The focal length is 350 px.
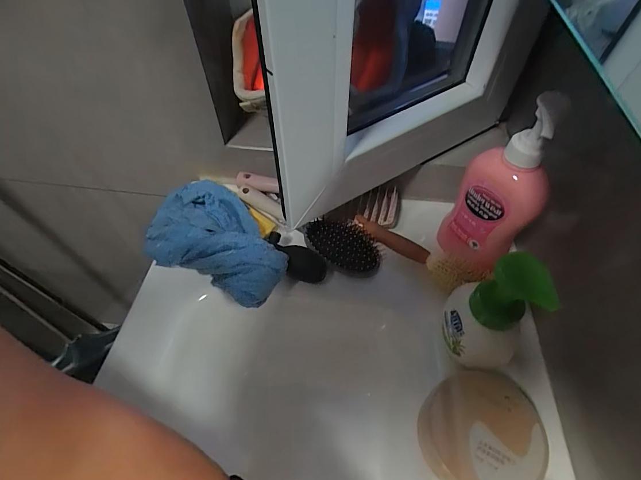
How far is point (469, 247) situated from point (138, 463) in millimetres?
401

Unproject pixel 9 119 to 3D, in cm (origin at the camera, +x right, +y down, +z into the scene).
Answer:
(-48.8, -19.0, 54.7)

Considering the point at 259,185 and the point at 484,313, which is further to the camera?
the point at 259,185

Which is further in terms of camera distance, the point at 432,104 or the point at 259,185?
the point at 259,185

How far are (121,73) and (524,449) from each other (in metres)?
0.667

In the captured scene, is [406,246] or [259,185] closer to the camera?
[406,246]

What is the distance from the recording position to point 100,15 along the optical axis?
1.358 feet

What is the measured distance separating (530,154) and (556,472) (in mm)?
301

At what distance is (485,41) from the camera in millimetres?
415

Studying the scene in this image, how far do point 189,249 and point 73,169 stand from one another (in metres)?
0.374

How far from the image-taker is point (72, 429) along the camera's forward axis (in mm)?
220

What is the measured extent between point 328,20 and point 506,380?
359 mm

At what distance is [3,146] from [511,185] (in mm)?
785

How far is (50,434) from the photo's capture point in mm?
212

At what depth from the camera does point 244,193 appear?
1.717ft

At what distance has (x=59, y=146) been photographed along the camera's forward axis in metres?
0.590

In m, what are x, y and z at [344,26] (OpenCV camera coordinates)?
(0.019, -0.166, 0.271)

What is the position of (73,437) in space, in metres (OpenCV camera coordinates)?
(-0.157, 0.125, 0.221)

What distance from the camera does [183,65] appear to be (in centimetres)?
45.0

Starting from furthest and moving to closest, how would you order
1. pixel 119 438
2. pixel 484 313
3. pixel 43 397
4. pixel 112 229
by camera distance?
pixel 112 229, pixel 484 313, pixel 119 438, pixel 43 397

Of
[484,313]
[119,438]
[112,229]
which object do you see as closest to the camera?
[119,438]

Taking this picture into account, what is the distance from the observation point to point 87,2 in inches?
15.70

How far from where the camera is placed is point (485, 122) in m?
0.514
